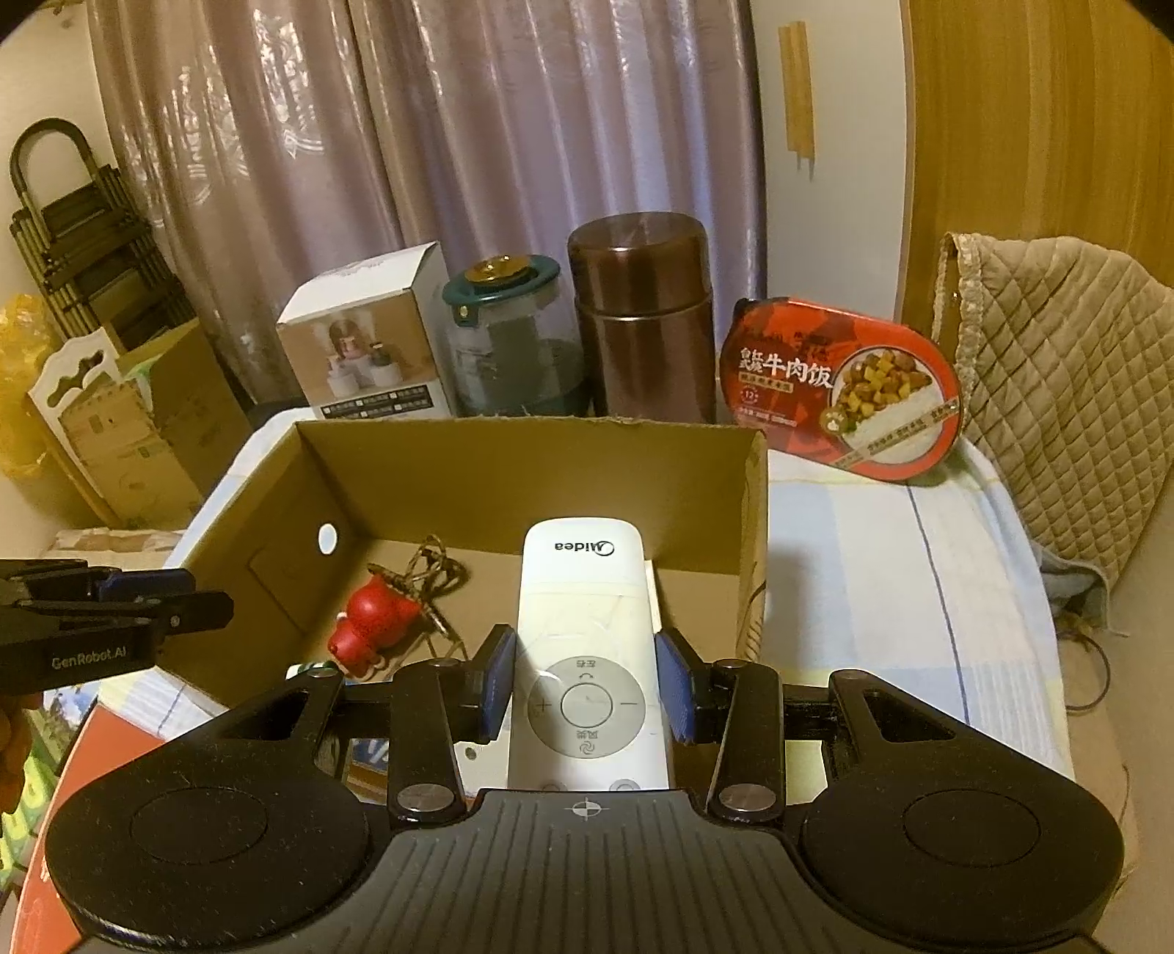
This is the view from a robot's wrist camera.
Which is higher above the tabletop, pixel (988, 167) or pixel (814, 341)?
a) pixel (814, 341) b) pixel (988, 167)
b)
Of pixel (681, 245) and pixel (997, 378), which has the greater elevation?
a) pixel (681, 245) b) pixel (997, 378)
a)
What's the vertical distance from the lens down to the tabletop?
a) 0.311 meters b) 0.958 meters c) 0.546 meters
a)
